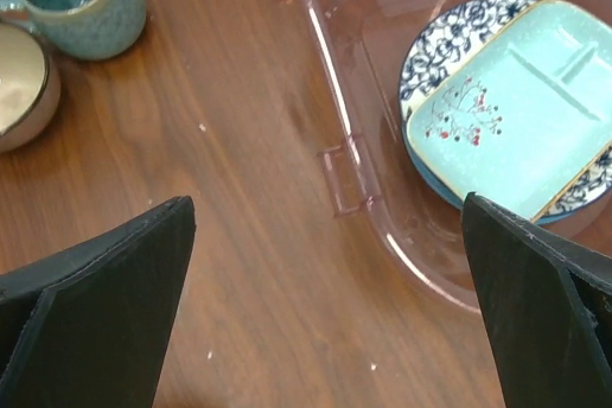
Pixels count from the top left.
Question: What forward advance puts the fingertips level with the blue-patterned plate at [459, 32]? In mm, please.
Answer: Something like 294 mm.

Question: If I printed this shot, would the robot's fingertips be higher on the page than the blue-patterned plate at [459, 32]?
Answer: No.

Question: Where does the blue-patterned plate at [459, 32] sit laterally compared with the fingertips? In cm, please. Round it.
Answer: That's 13 cm to the right.

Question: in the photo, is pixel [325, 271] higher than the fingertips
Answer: No.

